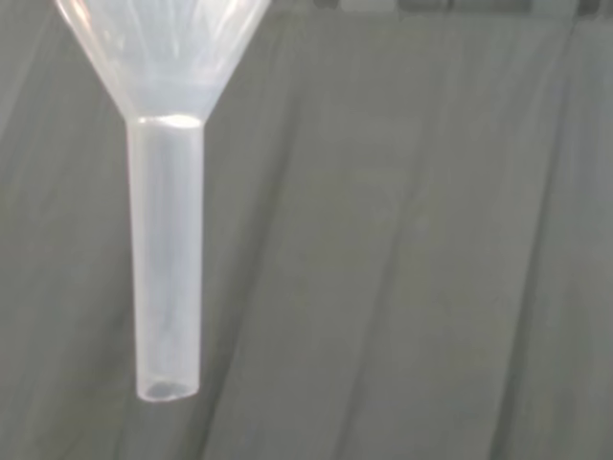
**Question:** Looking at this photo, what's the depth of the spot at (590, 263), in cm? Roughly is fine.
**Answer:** 88 centimetres.

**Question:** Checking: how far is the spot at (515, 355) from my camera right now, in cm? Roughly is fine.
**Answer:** 88 centimetres.

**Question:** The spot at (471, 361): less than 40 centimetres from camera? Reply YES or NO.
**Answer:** NO.

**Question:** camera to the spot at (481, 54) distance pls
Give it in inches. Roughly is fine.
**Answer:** 38 inches.

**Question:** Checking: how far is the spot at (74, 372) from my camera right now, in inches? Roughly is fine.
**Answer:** 40 inches.

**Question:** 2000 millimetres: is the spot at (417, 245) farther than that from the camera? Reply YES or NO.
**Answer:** NO.

